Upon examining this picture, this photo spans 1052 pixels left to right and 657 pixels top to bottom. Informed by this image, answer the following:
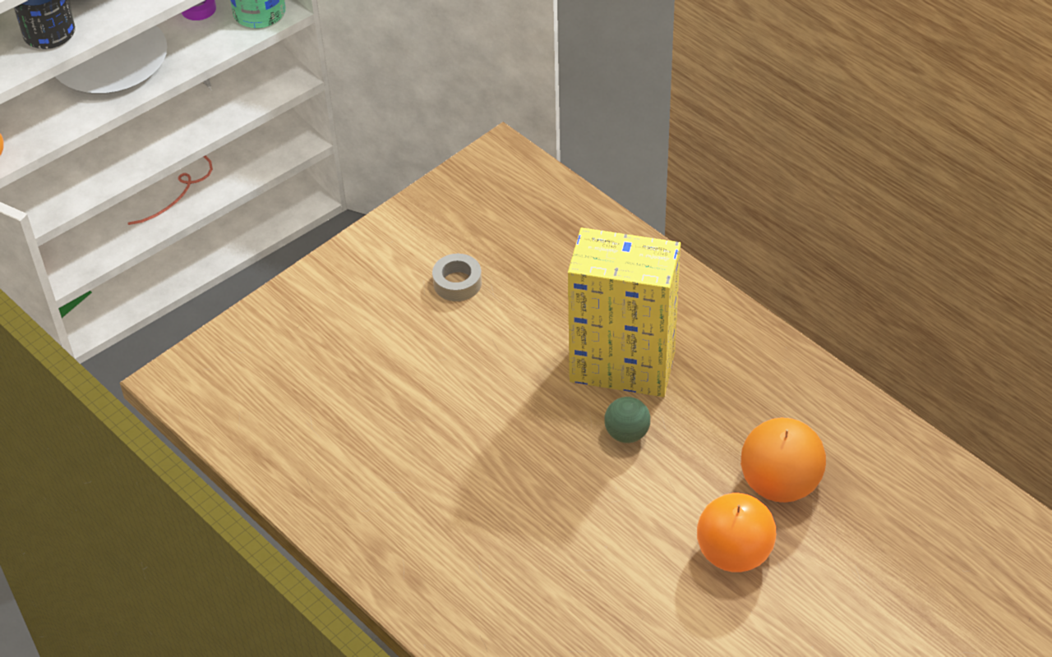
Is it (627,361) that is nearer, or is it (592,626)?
(592,626)

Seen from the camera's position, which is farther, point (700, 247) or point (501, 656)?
point (700, 247)

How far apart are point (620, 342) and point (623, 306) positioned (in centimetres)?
5.5

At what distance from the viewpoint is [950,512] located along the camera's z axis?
1849mm

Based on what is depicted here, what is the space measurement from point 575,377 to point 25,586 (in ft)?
2.02

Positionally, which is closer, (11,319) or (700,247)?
(11,319)

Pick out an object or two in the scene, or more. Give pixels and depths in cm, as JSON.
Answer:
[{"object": "box", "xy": [623, 311], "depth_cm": 186.1}]

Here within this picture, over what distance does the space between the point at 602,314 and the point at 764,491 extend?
0.767ft

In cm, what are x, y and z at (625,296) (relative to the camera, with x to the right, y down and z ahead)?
(9.7, -3.1, 184.4)

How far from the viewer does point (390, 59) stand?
10.186 ft

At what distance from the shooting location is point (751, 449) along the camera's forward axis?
1828 millimetres

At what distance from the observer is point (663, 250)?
72.86 inches

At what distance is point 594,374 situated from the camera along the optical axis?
1.95m

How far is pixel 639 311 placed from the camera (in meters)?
1.86

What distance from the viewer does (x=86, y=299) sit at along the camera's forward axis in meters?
3.30

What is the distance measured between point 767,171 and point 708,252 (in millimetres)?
237

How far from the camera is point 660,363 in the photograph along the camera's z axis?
1.91 m

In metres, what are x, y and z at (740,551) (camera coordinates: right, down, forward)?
(0.199, 0.207, 1.765)
